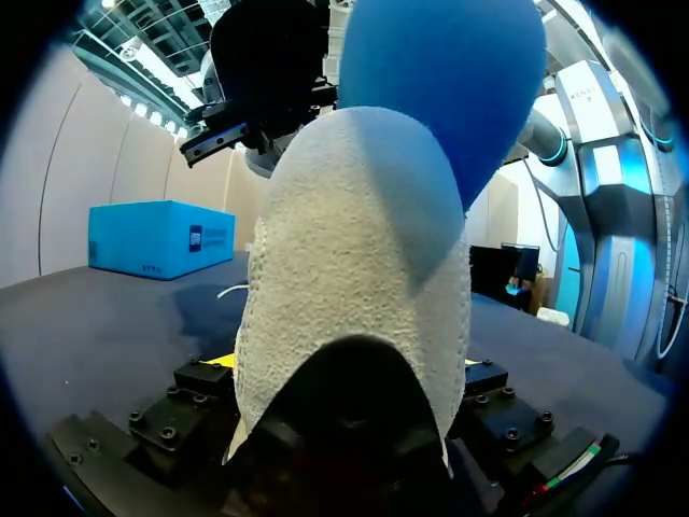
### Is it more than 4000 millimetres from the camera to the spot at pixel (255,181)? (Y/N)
N.

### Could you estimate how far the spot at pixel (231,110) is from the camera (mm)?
102 millimetres.

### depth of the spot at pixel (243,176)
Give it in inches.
92.2 inches.

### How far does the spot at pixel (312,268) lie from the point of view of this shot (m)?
0.046 metres.

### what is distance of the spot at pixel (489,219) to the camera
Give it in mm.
2224 millimetres.

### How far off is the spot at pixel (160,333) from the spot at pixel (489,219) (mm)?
2852 millimetres.

